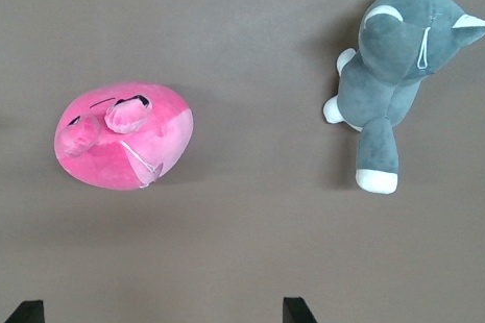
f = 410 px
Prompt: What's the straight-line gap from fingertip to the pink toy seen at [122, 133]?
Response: 334 millimeters, roughly.

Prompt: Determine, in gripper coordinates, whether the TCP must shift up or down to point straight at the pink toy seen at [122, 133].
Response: It's up.

